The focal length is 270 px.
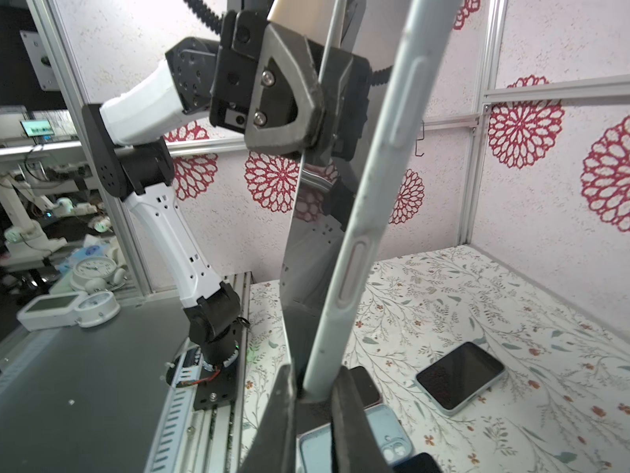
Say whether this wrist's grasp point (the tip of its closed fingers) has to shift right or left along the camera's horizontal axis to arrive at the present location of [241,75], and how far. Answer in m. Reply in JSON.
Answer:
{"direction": "left", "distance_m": 0.045}

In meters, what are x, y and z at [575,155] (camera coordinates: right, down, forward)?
(0.569, -0.165, 0.568)

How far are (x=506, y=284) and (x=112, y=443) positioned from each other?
854mm

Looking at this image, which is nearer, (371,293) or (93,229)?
(371,293)

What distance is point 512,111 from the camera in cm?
69.2

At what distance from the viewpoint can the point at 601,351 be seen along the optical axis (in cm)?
47.8

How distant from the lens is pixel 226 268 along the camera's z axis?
812mm

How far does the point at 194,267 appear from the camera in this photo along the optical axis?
0.45 m

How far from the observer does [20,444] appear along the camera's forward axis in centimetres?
42.0

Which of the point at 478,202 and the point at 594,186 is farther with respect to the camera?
the point at 478,202

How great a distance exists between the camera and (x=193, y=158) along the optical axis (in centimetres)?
68.1

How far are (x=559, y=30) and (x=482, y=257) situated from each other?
529mm

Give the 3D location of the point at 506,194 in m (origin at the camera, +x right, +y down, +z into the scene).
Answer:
(0.546, -0.113, 0.747)

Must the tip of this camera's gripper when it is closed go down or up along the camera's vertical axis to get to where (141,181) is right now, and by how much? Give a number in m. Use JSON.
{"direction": "up", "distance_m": 0.127}

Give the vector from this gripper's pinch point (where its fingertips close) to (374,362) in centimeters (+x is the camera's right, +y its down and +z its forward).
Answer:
(11.2, 17.2, 40.5)

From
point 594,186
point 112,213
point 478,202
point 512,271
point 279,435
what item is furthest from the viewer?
point 478,202

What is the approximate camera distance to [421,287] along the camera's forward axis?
68.8 cm

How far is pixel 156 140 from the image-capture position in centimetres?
37.3

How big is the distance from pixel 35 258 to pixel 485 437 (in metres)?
1.40

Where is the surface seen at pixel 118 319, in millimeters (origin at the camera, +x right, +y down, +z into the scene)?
(-494, 195, 670)

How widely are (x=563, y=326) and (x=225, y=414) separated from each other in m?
0.67

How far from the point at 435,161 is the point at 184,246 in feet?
2.41

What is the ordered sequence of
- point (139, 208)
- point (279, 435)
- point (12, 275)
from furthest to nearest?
point (12, 275) → point (139, 208) → point (279, 435)

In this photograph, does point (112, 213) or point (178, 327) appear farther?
point (112, 213)

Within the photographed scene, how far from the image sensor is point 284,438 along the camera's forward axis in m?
0.06

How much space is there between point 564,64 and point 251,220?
2.670ft

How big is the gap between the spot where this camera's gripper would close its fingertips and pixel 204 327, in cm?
41.1
